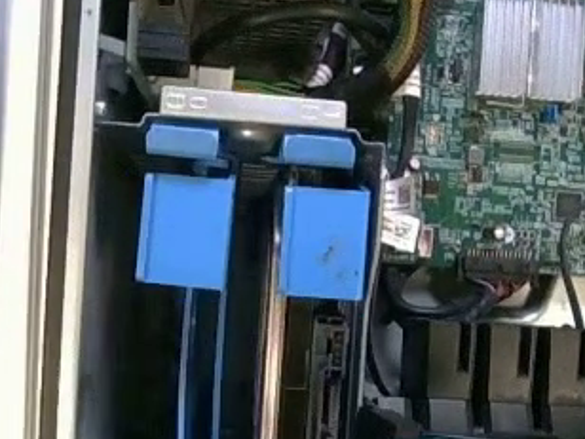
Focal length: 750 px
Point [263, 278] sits 8.0 inches from the camera.
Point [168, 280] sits 7.0 inches from the camera.
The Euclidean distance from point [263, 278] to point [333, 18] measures 3.6 inches.
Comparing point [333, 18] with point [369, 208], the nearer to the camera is point [369, 208].
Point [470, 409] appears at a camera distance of 9.6 inches.
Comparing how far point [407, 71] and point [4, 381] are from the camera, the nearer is point [407, 71].
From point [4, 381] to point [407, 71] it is 8.6 inches.
